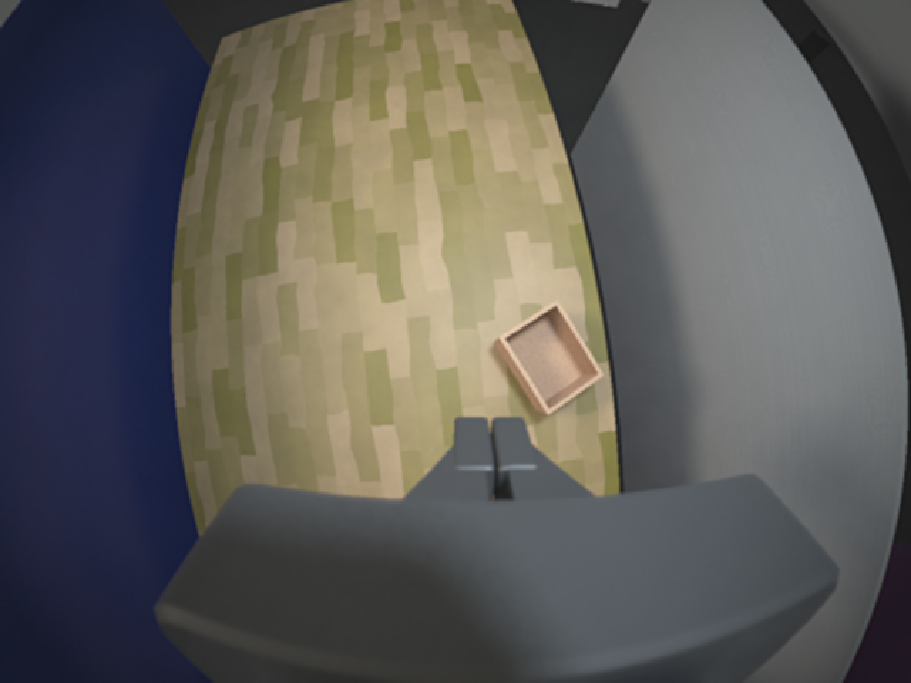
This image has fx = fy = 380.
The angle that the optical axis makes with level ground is 85°.
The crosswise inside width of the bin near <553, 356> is 0.069 m.
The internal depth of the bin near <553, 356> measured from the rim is 0.050 m.
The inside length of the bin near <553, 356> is 0.090 m.
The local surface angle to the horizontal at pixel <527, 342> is 0°.
